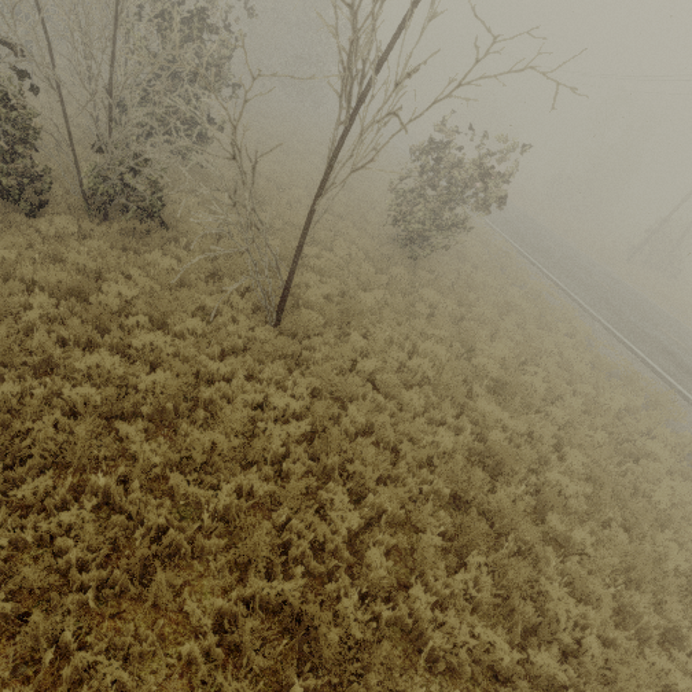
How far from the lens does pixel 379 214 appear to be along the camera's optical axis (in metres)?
19.5

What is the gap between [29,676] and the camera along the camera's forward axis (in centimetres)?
369

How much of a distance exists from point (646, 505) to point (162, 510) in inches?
359

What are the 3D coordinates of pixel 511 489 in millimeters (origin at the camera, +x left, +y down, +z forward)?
(-2810, 2485, 7696)

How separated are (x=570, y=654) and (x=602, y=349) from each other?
12364 mm

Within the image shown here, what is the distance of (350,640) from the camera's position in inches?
189

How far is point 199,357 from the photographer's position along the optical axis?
773 centimetres

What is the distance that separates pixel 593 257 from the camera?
99.7 ft

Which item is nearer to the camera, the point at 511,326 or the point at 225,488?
the point at 225,488

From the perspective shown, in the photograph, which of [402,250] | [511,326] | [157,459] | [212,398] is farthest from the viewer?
[402,250]

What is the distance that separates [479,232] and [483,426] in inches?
625

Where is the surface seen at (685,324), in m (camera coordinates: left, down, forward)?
(-16.56, -0.97, 23.01)

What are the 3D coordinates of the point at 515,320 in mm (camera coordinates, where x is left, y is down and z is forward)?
(-5360, -773, 14582)

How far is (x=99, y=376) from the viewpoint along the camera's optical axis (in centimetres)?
680

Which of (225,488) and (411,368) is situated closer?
(225,488)

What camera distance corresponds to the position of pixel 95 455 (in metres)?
5.73

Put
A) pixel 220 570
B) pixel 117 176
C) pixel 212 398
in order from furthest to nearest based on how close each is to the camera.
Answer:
pixel 117 176 > pixel 212 398 > pixel 220 570

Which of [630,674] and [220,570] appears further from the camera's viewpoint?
[630,674]

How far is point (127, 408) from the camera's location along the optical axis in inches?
246

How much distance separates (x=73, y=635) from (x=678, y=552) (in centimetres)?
967

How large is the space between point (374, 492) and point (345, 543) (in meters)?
0.99
